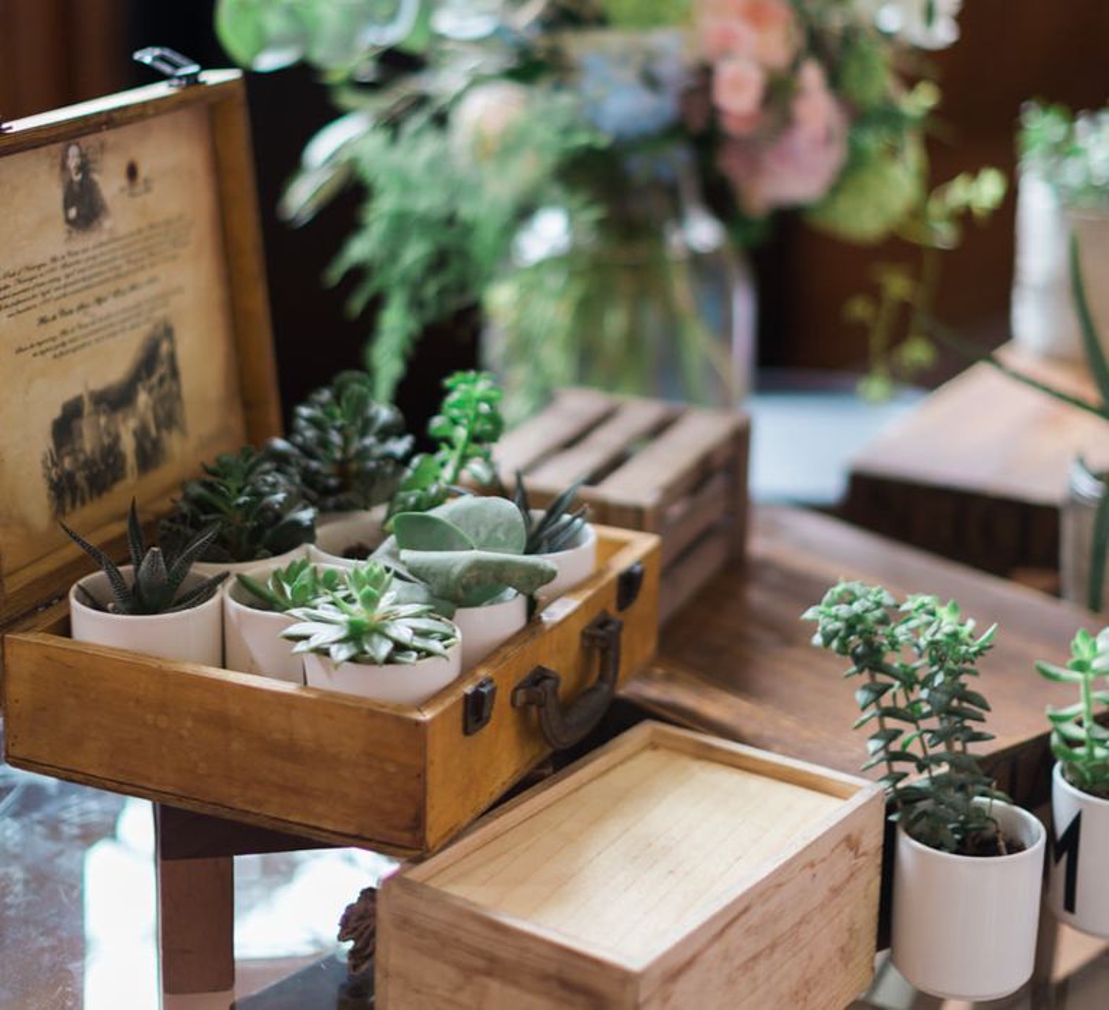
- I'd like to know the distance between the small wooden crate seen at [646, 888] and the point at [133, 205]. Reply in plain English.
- A straight line from the small wooden crate seen at [646, 888] to the point at [133, 205] would be 16.5 inches long.
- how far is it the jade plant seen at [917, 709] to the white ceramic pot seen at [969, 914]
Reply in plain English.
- Going straight from the jade plant seen at [917, 709] to the white ceramic pot seen at [969, 914] covers 3.3 inches.
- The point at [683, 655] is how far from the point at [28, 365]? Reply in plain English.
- From the point at [28, 365] to the point at [683, 655] it is 14.1 inches.
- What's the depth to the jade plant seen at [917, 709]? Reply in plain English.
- Measured from the camera, the jade plant seen at [917, 709] is 40.3 inches away.
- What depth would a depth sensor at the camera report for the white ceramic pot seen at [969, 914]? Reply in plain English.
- In camera coordinates, the white ceramic pot seen at [969, 914] has a depth of 39.8 inches.
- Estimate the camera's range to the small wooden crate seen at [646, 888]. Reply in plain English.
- From where the picture was taken, the small wooden crate seen at [646, 888] is about 38.4 inches away.
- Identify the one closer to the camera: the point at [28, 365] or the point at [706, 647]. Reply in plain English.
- Of the point at [28, 365] and the point at [706, 647], the shallower in depth is the point at [28, 365].
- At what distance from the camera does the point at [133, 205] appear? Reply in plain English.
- Relative to the camera, the point at [133, 205] sits at a depth of 46.2 inches.
